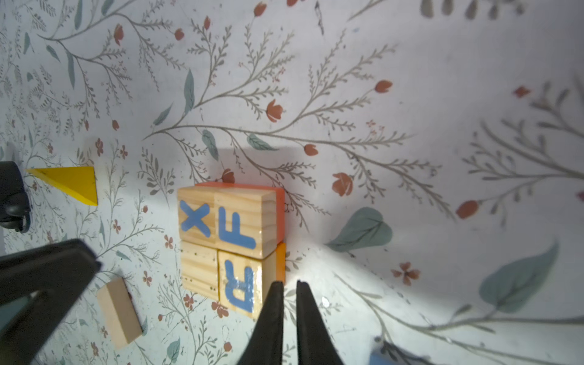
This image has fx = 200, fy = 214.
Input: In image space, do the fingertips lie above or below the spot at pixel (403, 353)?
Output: In the 2D image, the fingertips are above the spot at pixel (403, 353).
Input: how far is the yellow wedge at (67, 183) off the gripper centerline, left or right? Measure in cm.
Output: Just about 22.0cm to the left.
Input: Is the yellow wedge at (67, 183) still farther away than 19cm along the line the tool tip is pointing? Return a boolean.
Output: False
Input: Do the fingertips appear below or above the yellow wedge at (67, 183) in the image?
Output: The fingertips appear below the yellow wedge at (67, 183) in the image.
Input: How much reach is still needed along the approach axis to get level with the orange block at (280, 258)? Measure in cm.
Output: Close to 2.5cm.
